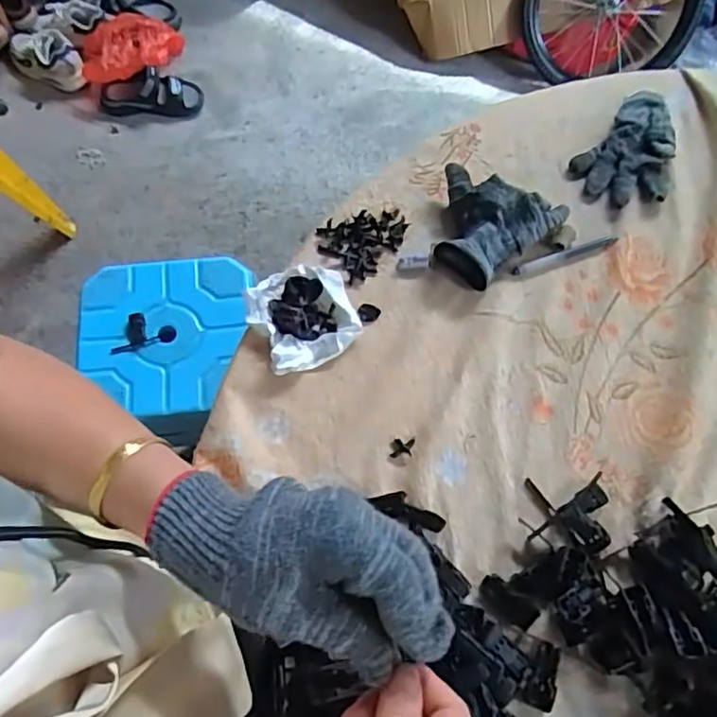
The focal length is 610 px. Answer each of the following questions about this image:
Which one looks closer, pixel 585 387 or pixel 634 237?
pixel 585 387

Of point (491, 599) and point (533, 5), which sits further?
point (533, 5)

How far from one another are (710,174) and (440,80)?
4.881 ft

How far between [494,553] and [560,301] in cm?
26.5

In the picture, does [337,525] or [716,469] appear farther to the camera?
[716,469]

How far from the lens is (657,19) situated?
1.914m

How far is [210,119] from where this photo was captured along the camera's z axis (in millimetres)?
1861

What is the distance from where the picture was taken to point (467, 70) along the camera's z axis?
6.721 ft

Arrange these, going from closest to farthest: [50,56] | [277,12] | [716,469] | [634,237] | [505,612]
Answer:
1. [505,612]
2. [716,469]
3. [634,237]
4. [50,56]
5. [277,12]

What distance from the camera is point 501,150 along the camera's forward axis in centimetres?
71.5

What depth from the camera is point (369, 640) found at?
0.922ft

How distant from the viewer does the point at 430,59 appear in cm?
206.2

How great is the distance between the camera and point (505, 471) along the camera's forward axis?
1.813ft

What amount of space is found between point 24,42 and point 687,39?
216.2 cm

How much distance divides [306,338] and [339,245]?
0.391ft

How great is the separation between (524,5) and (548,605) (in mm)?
1948

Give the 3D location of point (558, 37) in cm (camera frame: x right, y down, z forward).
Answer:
(63.9, -102.6, 196.2)

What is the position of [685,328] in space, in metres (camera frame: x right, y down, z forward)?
(0.328, -0.030, 0.616)

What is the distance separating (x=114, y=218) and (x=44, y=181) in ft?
0.722

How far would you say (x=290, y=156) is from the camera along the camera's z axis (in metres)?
1.844

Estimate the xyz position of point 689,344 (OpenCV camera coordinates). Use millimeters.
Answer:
(326, -14, 606)

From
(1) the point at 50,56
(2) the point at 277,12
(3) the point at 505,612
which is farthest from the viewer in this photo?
(2) the point at 277,12

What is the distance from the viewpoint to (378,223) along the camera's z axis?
26.02 inches
